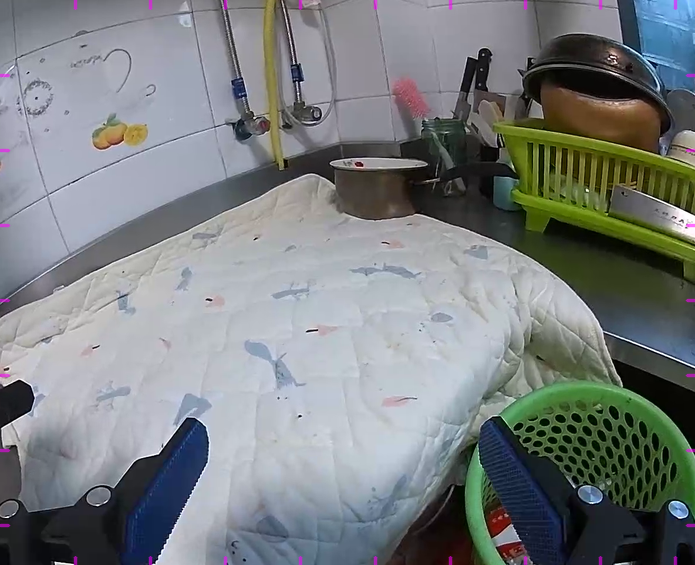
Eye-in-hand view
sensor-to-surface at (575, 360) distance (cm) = 36
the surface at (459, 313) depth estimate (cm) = 37
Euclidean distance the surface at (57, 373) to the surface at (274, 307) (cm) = 33
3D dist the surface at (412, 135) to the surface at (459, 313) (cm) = 55
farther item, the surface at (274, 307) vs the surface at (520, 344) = surface at (274, 307)
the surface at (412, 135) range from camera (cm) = 78
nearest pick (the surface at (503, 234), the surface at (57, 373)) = surface at (57, 373)
